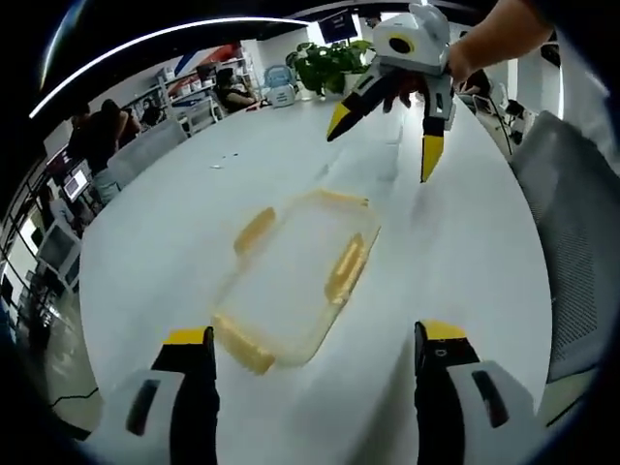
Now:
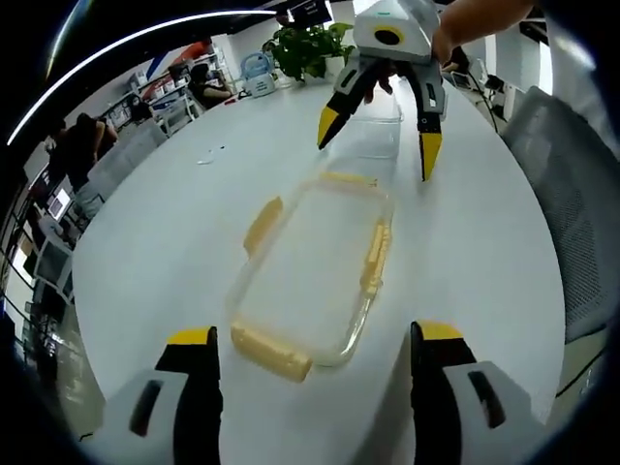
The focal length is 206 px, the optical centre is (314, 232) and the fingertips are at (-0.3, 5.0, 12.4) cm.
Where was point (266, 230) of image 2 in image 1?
[257, 237]
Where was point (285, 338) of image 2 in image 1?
[255, 334]
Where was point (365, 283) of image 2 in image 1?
[331, 294]
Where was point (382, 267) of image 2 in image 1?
[353, 282]
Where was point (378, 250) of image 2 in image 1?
[350, 265]
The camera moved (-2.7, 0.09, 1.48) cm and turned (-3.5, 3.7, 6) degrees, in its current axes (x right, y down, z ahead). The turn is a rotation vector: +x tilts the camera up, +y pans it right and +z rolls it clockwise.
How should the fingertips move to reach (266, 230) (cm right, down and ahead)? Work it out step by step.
In image 1: (257, 237)
Lens distortion: too large to triangulate
Depth by eye ≈ 18.1 cm
Right of the camera = (x − centre x) × depth ÷ focal length = (266 − 314) × 18.1 ÷ 206 = -4.2 cm
Down from the camera = (y − centre y) × depth ÷ focal length = (230 − 232) × 18.1 ÷ 206 = -0.2 cm
From the fingertips = (right, down, depth) − fingertips = (-4.2, -0.2, 18.1) − (-0.3, 5.0, 12.4) = (-3.9, -5.2, 5.7) cm
Between the fingers? no
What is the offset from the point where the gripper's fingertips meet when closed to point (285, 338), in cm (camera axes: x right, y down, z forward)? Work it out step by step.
In image 1: (255, 334)
Lens distortion: too large to triangulate
Depth by eye ≈ 13.6 cm
Right of the camera ≈ -2.1 cm
Down from the camera ≈ 7.8 cm
From the fingertips = (right, down, depth) − fingertips = (-2.1, 7.8, 13.6) − (-0.3, 5.0, 12.4) = (-1.8, 2.8, 1.2) cm
Between the fingers? no
